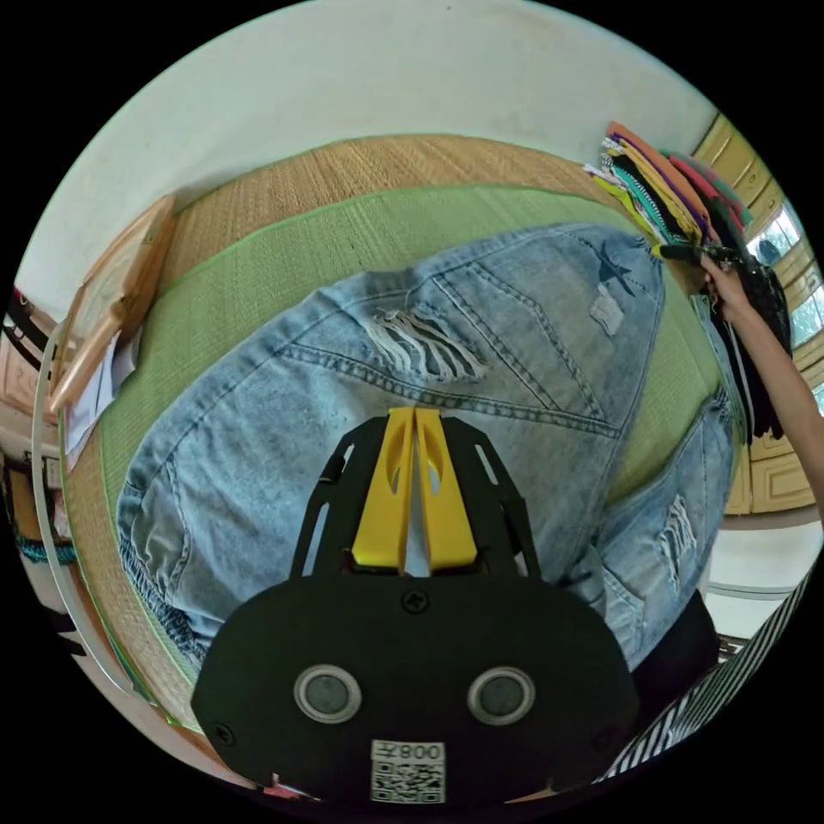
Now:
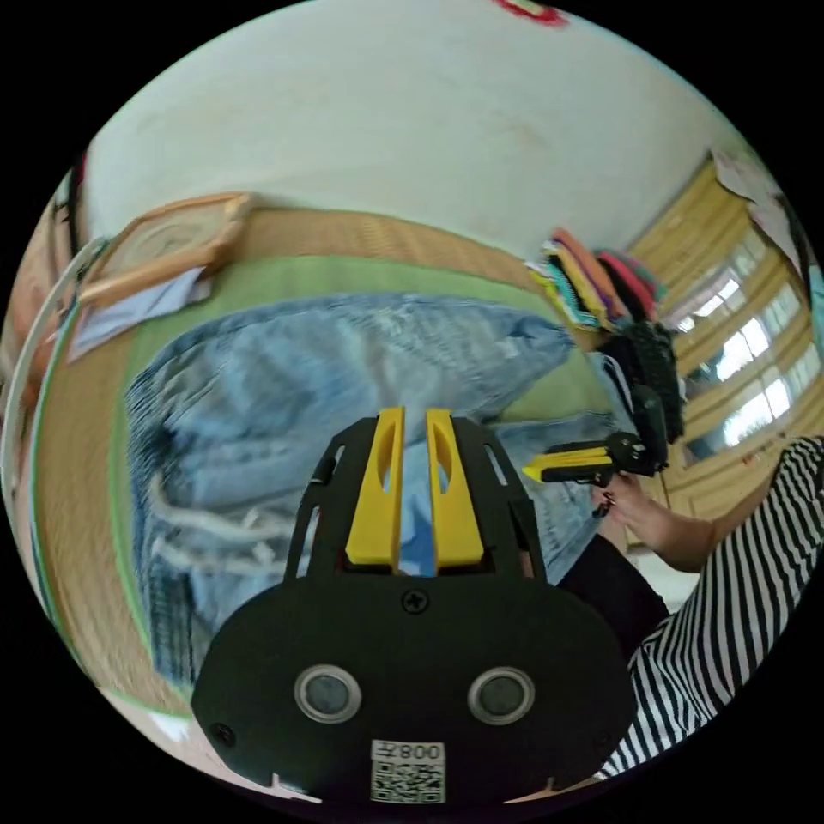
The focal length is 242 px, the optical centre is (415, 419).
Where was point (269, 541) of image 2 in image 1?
hidden
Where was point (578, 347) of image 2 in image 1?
[685, 282]
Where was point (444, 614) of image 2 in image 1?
on the gripper
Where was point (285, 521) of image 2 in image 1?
hidden
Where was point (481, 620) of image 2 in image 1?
on the gripper
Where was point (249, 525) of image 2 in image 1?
hidden
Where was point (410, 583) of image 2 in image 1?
on the gripper
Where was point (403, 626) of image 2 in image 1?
on the gripper
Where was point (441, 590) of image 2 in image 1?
on the gripper
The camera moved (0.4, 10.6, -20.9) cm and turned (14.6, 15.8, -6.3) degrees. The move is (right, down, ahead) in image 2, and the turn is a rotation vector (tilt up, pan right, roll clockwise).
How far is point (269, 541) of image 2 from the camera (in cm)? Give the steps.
Match in image 1: hidden, so can't triangulate
Depth: about 22.6 cm
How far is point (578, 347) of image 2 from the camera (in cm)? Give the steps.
Match in image 1: (685, 282)
Lens distortion: too large to triangulate
Depth: about 81.2 cm
